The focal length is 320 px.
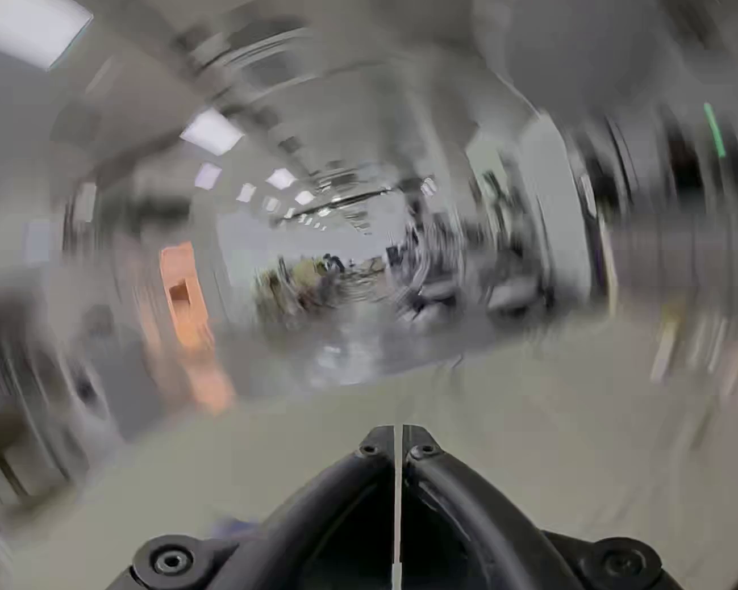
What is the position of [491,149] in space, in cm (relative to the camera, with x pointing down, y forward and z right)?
(-197.4, 385.8, 162.8)

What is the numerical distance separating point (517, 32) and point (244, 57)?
2.834 metres

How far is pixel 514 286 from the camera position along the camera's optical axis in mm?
3027

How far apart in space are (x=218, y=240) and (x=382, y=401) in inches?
288.74

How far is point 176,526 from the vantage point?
19.61 inches

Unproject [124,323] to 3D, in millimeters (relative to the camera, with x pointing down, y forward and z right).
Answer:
(694, 6285, -5790)

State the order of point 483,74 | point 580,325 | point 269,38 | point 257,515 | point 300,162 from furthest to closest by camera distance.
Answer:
point 300,162 > point 483,74 > point 269,38 > point 580,325 > point 257,515

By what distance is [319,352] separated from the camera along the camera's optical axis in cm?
394.9

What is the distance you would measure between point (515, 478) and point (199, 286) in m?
7.838

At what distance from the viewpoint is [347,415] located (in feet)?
3.166

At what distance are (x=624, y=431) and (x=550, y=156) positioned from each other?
3.059 meters

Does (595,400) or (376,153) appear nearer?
(595,400)

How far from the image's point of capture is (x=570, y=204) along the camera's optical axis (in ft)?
8.626

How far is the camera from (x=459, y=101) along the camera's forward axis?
19.508 feet

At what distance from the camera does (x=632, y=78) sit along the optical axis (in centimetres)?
85.1

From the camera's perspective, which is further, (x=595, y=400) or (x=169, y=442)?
(x=169, y=442)

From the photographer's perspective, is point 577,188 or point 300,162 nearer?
point 577,188

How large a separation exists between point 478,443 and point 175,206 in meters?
8.276

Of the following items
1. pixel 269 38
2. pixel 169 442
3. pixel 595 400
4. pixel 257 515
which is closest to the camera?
pixel 257 515

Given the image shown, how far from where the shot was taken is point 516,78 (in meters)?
1.095

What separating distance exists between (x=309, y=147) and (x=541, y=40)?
720.4 centimetres

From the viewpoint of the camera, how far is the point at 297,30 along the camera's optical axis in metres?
2.437

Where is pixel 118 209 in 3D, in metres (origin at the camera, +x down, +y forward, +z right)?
(-1.816, 5.645, -5.573)
